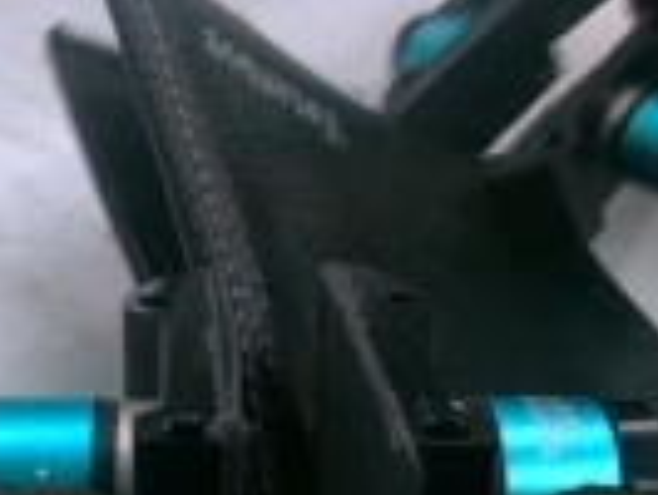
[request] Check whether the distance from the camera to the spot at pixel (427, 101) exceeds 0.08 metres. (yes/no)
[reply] Yes
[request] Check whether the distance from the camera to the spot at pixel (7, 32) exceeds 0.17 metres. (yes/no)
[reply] Yes
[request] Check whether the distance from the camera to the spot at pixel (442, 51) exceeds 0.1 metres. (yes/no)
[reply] Yes
